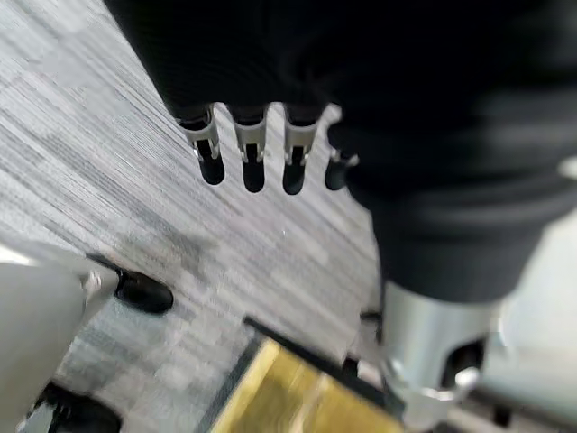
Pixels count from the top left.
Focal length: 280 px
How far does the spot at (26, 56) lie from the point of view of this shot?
Estimated at 47.6 cm.
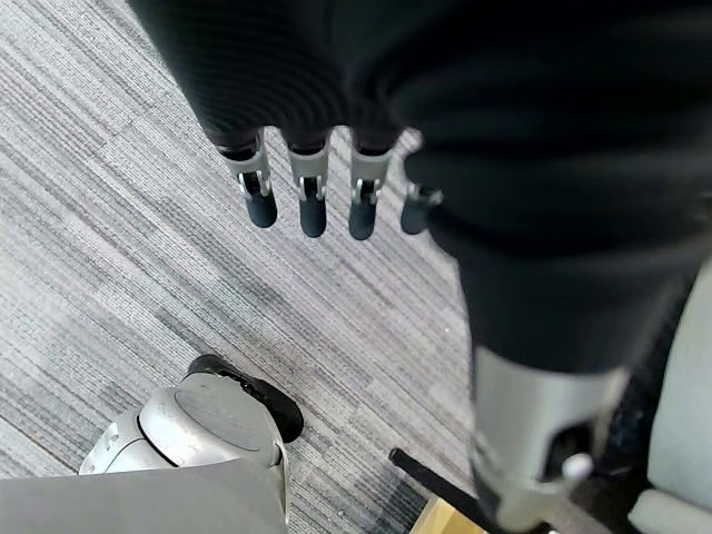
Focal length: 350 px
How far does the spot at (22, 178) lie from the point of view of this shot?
Estimated at 42.2 cm.
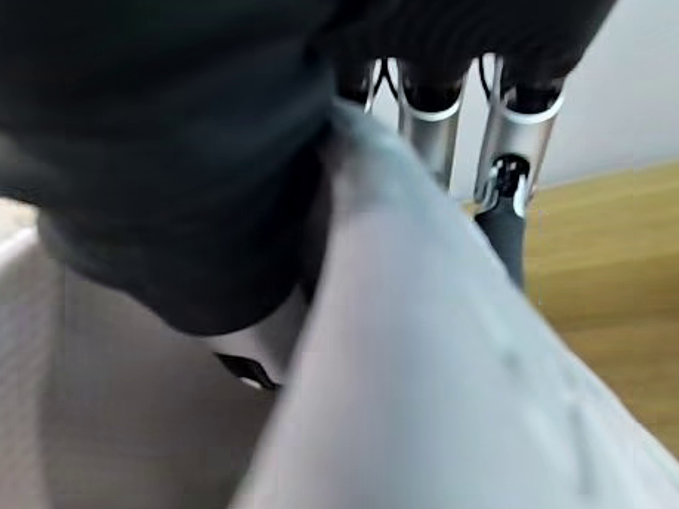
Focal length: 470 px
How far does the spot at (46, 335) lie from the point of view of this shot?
Estimated at 9.1 cm.
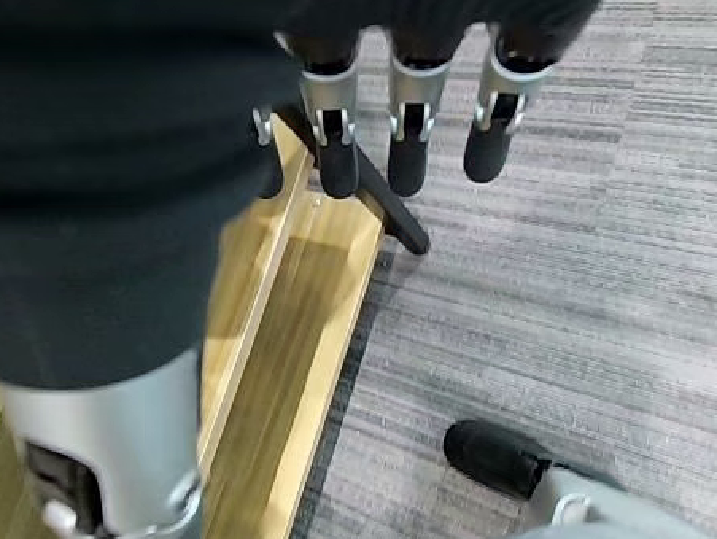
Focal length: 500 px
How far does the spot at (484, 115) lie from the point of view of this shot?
Estimated at 15.8 cm.
